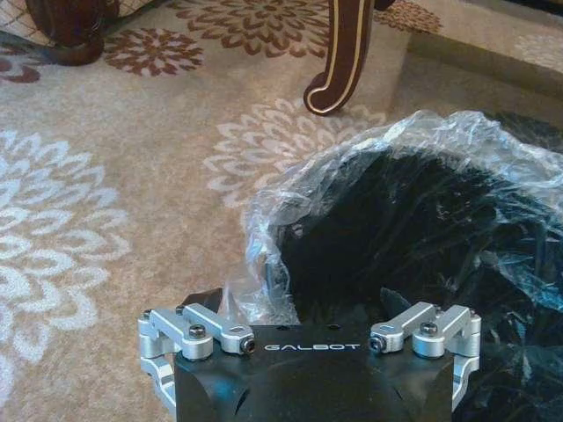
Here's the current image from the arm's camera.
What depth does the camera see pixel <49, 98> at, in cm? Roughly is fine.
about 64cm
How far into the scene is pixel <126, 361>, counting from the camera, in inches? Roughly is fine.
about 15in
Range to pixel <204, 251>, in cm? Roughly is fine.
about 49cm
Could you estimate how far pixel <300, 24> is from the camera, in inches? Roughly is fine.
about 40in
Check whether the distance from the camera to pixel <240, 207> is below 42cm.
no
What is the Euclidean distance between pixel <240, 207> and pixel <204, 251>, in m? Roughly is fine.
about 0.10m
